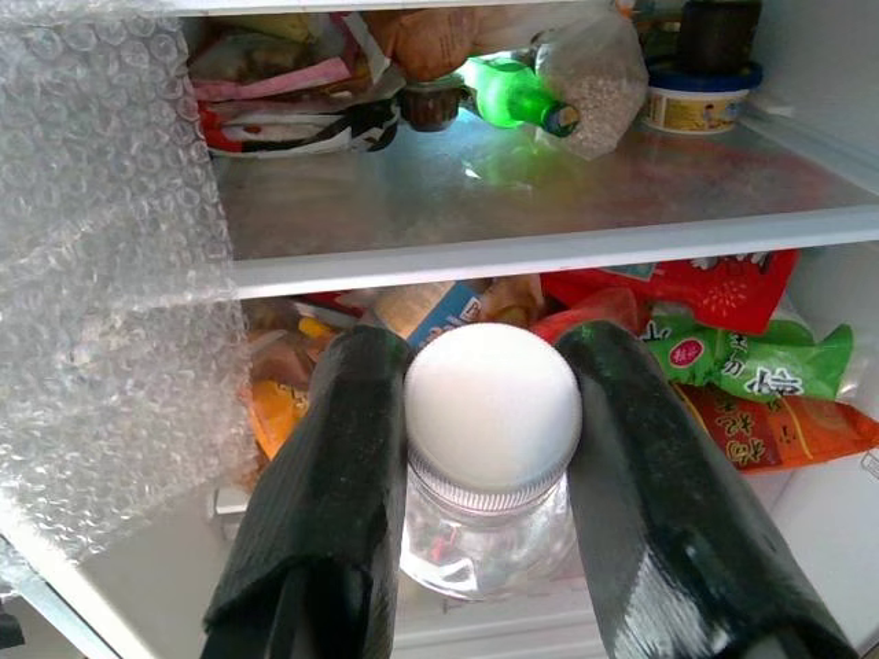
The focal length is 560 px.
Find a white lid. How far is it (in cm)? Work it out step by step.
Position in the image: (492, 397)
Edge pixels: (493, 324), (493, 493)
Size in pixels = 493 − 324 = 169 px
Physical size ≈ 2.6 cm
Depth = focal length × physical size ÷ size in pixels = 560 × 2.6 ÷ 169 = 8.6 cm
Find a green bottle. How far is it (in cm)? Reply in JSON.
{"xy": [508, 95], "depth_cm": 54.3}
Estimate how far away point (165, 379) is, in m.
0.277
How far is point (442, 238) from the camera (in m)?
0.387
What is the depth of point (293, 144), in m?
0.502
